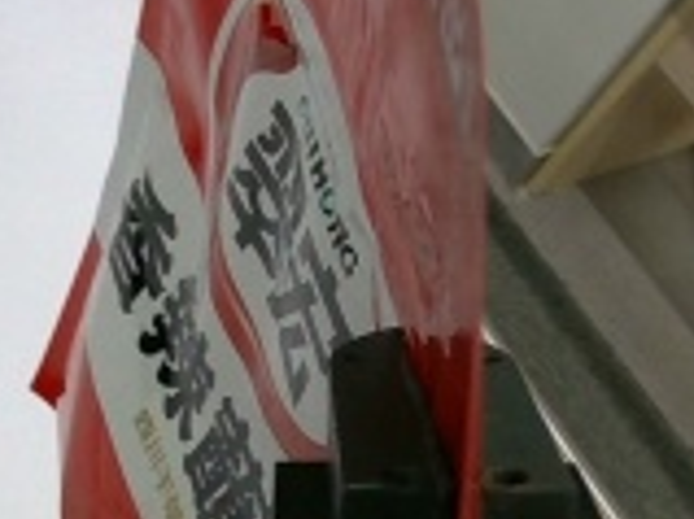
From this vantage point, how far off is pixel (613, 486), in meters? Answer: About 1.336 meters
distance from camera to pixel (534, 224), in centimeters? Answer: About 161.8 centimeters
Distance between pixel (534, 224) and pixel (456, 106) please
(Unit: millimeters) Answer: About 1567 millimeters
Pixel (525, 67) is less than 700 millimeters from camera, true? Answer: Nope
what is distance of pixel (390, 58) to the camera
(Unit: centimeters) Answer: About 9.5 centimeters
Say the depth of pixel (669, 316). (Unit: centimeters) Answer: About 162.2 centimeters
